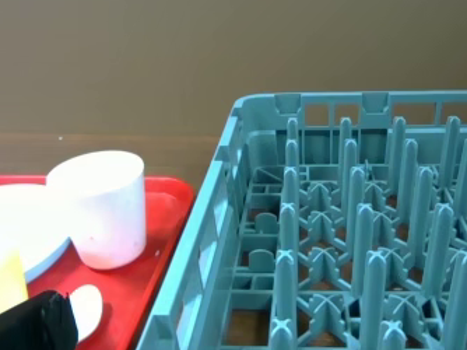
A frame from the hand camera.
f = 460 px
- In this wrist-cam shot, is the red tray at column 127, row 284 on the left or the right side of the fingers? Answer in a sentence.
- Aligning the TCP with the red tray requires a shift to the left.
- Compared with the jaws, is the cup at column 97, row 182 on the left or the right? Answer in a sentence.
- To center on the cup at column 97, row 182, the arm must translate left.
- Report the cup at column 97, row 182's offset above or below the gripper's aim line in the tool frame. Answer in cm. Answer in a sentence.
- The up/down offset of the cup at column 97, row 182 from the tool axis, in the tool frame, is 10.8 cm down.
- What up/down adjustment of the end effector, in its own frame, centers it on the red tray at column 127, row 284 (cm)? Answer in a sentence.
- The up/down move of the end effector in its own frame that lines it up with the red tray at column 127, row 284 is 18.2 cm down.
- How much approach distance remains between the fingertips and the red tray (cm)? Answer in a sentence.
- The gripper's remaining advance to be level with the red tray is 21.5 cm.
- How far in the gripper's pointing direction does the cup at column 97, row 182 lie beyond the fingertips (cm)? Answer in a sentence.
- Only counting the approach direction, the cup at column 97, row 182 is forward of the fingertip plane by 25.2 cm.
